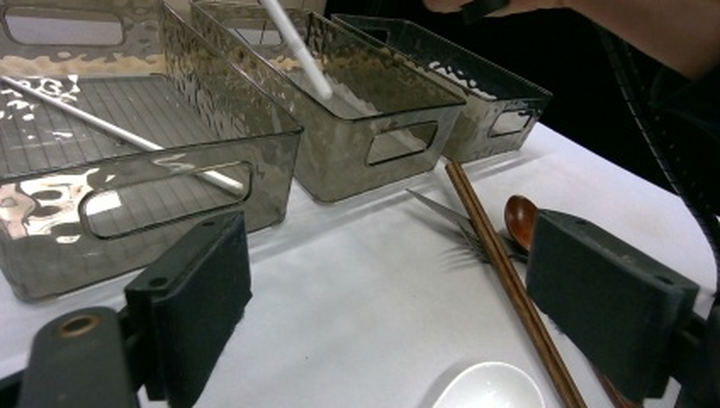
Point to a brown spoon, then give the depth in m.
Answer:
[520, 220], 0.300 m

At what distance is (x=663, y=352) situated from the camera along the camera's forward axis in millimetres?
64

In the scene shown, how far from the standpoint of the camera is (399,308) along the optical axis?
0.765 ft

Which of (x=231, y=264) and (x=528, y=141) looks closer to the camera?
(x=231, y=264)

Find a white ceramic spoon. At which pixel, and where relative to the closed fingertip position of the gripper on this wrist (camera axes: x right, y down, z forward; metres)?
(488,386), offset (0.058, 0.089, 0.080)

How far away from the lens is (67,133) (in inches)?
11.06

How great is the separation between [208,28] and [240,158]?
22.5 centimetres

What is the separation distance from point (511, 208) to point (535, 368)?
13.0 centimetres

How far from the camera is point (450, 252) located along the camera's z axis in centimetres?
28.8

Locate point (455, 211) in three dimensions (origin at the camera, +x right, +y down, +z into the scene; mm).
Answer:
(88, 7, 337)

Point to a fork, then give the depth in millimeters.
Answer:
(479, 252), 292 millimeters

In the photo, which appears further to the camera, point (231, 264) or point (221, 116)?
point (221, 116)

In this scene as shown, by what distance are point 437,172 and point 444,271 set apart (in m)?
0.139

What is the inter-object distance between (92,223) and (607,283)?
258 mm

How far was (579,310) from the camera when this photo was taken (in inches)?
3.11

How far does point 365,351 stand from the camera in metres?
0.204

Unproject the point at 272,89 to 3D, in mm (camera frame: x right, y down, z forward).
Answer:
(-70, -92, 294)

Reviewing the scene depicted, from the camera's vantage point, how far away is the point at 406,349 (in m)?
0.212

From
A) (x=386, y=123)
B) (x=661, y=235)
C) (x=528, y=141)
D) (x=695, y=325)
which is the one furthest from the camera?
(x=528, y=141)

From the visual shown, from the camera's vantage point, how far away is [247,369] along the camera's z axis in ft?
0.591
